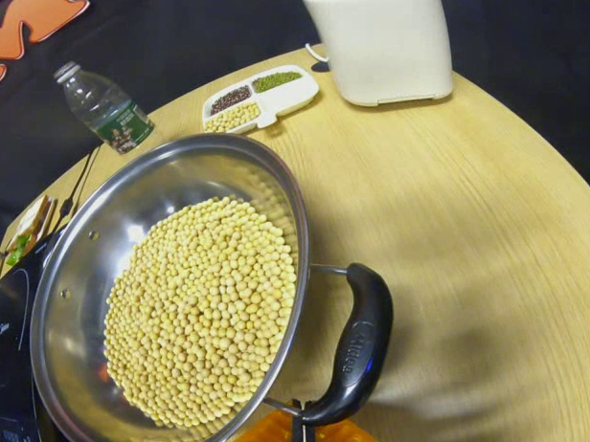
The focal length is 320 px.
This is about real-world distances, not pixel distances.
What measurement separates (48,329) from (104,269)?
3.65 inches

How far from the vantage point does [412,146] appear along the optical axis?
0.256 meters

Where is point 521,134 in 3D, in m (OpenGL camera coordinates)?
(0.212, 0.107, -0.225)

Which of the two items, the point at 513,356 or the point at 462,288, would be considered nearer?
the point at 513,356

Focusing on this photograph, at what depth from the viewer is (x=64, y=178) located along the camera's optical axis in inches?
23.50

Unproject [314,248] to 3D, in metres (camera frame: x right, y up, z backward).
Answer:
(0.014, -0.022, -0.222)

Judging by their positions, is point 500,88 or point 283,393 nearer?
point 283,393

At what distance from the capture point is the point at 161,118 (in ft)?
1.799

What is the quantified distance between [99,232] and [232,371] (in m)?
0.210

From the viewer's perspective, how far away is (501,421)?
4.07 inches

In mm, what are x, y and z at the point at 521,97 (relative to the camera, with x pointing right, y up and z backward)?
(478, 338, -483)

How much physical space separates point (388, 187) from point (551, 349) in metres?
0.177

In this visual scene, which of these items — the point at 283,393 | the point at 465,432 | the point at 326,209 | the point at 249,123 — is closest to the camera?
the point at 465,432

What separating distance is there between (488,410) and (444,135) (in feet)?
0.830

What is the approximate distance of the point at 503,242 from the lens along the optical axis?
0.172m

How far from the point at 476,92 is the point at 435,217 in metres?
0.220

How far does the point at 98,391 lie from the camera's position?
178 millimetres

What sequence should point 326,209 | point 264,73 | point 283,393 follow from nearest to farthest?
point 283,393 → point 326,209 → point 264,73

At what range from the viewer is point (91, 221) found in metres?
0.258

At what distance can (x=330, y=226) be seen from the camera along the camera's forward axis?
0.229m

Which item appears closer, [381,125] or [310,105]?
[381,125]

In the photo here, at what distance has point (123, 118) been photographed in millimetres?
301

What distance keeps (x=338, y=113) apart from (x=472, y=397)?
32.4 cm
